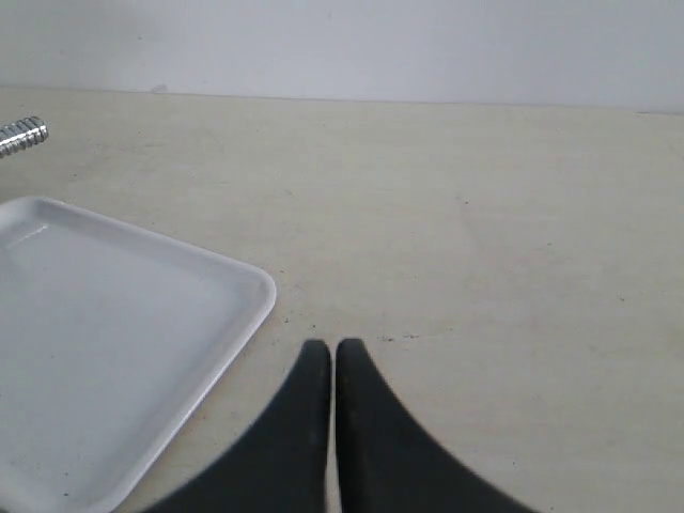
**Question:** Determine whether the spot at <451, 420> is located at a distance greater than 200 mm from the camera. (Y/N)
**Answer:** Y.

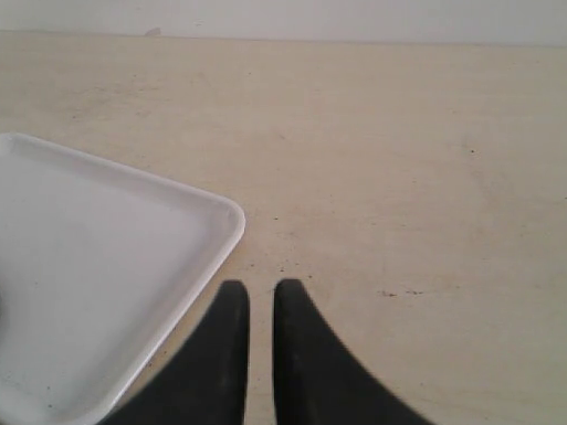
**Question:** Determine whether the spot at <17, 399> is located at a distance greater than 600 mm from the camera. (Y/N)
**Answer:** N.

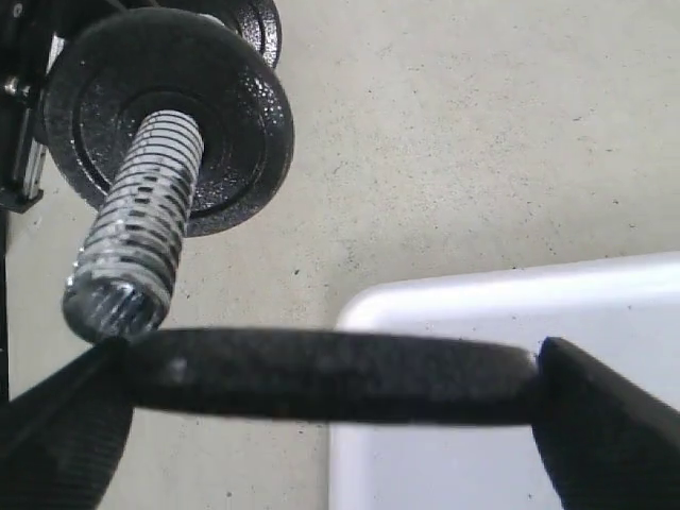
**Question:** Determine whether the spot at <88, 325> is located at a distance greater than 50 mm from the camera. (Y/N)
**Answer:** Y.

